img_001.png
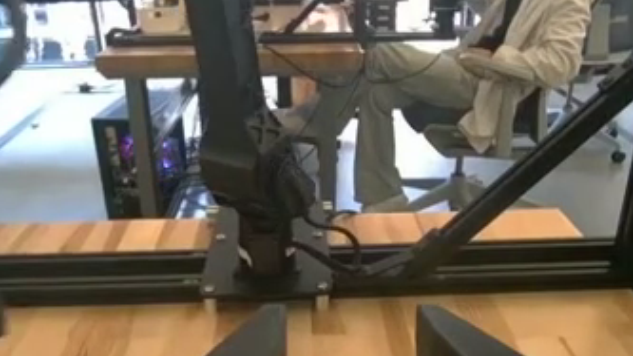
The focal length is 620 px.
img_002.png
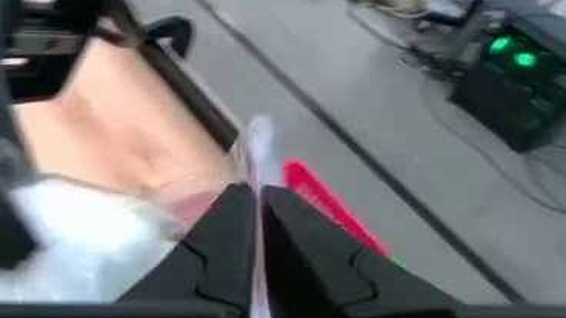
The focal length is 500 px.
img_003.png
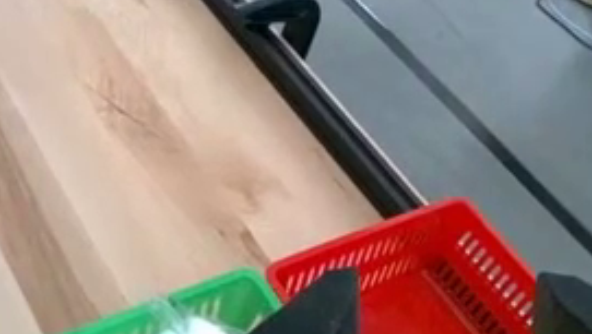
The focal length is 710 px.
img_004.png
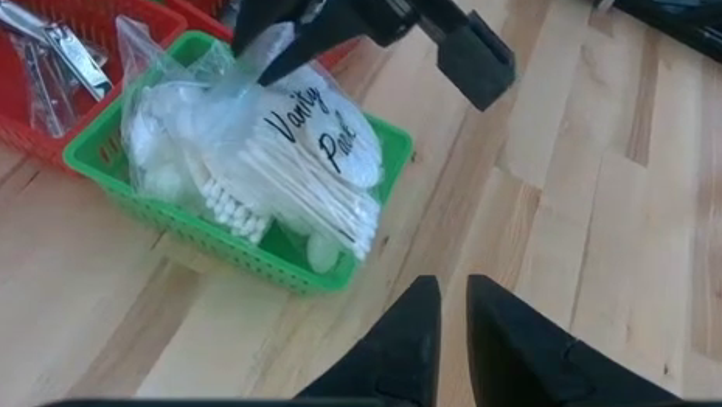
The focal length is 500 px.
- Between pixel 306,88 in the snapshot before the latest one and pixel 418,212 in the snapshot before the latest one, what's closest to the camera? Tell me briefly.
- Pixel 418,212 in the snapshot before the latest one is in front.
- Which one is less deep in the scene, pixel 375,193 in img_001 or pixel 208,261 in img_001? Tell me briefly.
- Should be pixel 208,261 in img_001.
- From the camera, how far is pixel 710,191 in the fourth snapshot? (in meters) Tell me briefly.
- Roughly 0.4 metres from the viewpoint.
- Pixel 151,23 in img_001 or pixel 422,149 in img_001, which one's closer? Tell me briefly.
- Going with pixel 151,23 in img_001.
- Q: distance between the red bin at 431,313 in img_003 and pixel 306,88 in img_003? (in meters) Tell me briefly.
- About 0.2 metres, straight-line.
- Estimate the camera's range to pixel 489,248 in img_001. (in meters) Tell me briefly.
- I'd estimate 0.6 metres.
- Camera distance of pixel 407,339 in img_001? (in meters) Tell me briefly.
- Somewhere near 0.5 metres.
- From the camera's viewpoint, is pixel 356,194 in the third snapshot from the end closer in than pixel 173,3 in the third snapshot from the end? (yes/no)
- Yes
